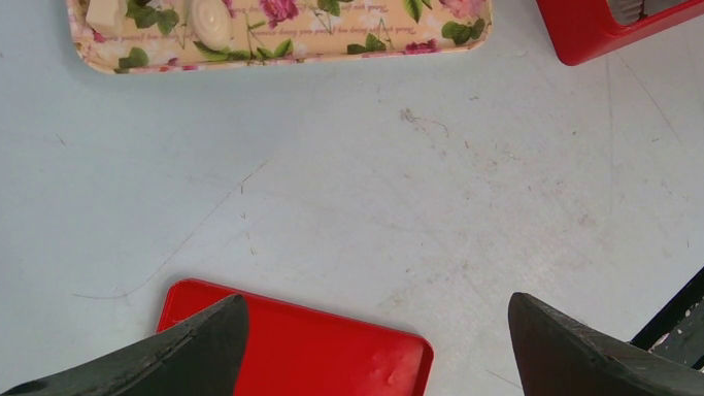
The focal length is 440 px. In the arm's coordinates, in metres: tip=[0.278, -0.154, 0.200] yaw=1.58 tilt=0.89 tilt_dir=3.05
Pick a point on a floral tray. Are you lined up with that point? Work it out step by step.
Floral tray: pixel (289, 31)
Spot straight below the gripper: (348, 270)
Gap right in the image ~ -0.044 m
Gap up in the image ~ 0.177 m
Image right, in the arm's axes = (cos(yaw), sin(yaw)) = (cos(1.58), sin(1.58)) = (-0.009, 1.000)
Image up, in the arm's axes = (-sin(yaw), cos(yaw)) = (-1.000, -0.009)
Move = gap right * image right + gap up * image up = -0.044 * (-0.009, 1.000) + 0.177 * (-1.000, -0.009) = (-0.177, -0.046) m
Target = tip + move = (0.278, -0.154) + (-0.177, -0.046) = (0.101, -0.200) m
Distance to move = sqrt((-0.177)**2 + (-0.046)**2) = 0.183 m
Lined up (within 0.02 m)? 0.183 >= 0.02, so no
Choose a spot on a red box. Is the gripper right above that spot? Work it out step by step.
Red box: pixel (585, 33)
Spot straight below the gripper: (348, 270)
Gap right in the image ~ 0.173 m
Gap up in the image ~ 0.175 m
Image right, in the arm's axes = (cos(yaw), sin(yaw)) = (cos(1.58), sin(1.58)) = (-0.009, 1.000)
Image up, in the arm's axes = (-sin(yaw), cos(yaw)) = (-1.000, -0.009)
Move = gap right * image right + gap up * image up = 0.173 * (-0.009, 1.000) + 0.175 * (-1.000, -0.009) = (-0.177, 0.171) m
Target = tip + move = (0.278, -0.154) + (-0.177, 0.171) = (0.101, 0.017) m
Distance to move = sqrt((-0.177)**2 + 0.171**2) = 0.246 m
Lined up (within 0.02 m)? 0.246 >= 0.02, so no
